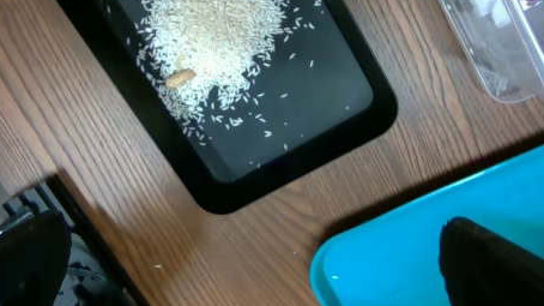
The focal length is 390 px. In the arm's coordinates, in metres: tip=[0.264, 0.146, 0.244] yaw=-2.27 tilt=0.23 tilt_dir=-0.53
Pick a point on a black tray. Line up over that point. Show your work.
Black tray: at (336, 111)
Going straight down, the gripper lands at: (267, 69)
Gap right in the picture ≈ 0.061 m
Gap up in the picture ≈ -0.037 m
Picture right, in the arm's axes = (cos(yaw), sin(yaw)) = (cos(-2.27), sin(-2.27)) = (-0.644, -0.765)
Picture up, in the arm's axes = (-sin(yaw), cos(yaw)) = (0.765, -0.644)
Move = gap right × picture right + gap up × picture up = 0.061 × (-0.644, -0.765) + (-0.037) × (0.765, -0.644) = (-0.068, -0.023) m
Goal = tip + move = (0.264, 0.146) + (-0.068, -0.023) = (0.196, 0.123) m
Length of the move = √((-0.068)² + (-0.023)²) = 0.072 m
Lined up before moving (within 0.02 m)? 0.072 ≥ 0.02, so no
